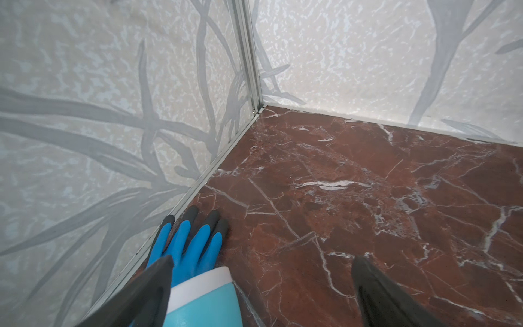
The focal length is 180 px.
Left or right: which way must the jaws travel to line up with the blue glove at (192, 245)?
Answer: Left
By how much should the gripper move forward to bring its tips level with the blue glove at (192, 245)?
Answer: 12.0 cm
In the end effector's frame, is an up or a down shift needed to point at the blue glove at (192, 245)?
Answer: Down
